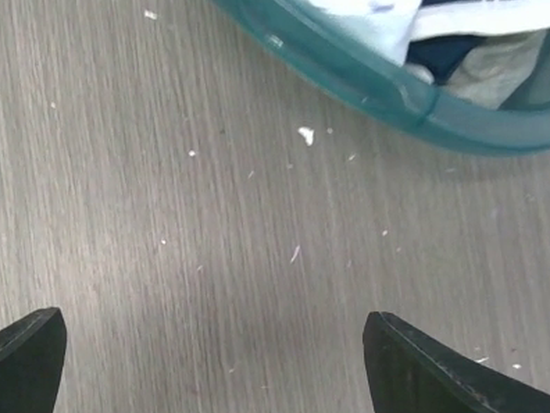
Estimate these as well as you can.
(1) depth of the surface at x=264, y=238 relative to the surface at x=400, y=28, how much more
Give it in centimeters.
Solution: 4.7cm.
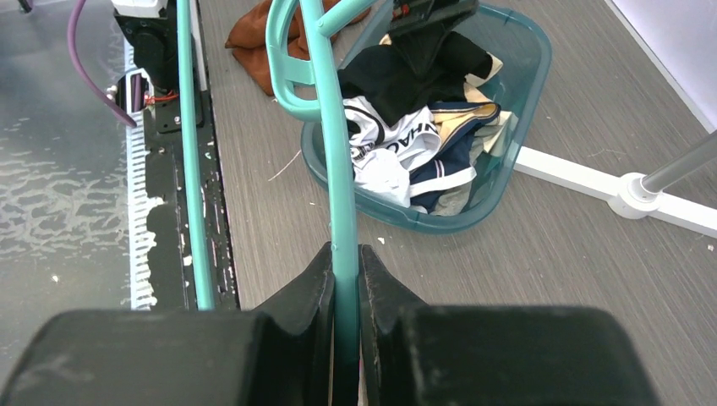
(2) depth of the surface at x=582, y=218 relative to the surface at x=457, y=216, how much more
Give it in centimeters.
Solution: 8.5cm.
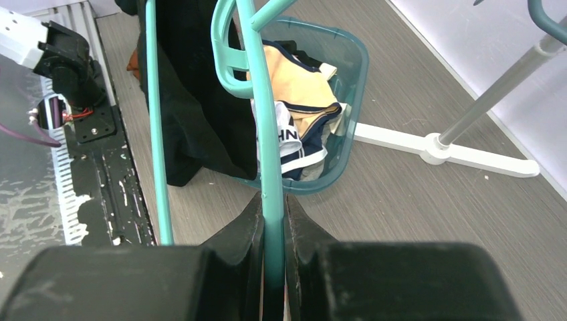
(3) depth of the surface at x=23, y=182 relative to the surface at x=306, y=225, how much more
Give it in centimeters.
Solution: 40.0cm.
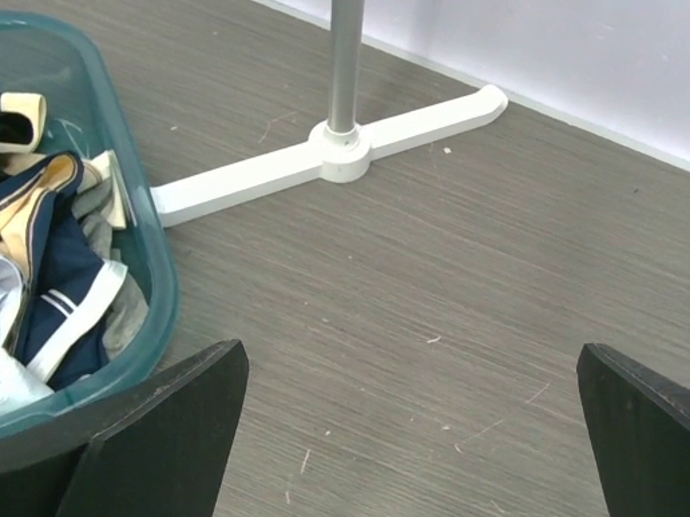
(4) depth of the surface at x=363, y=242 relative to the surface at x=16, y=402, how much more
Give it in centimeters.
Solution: 15.3cm.
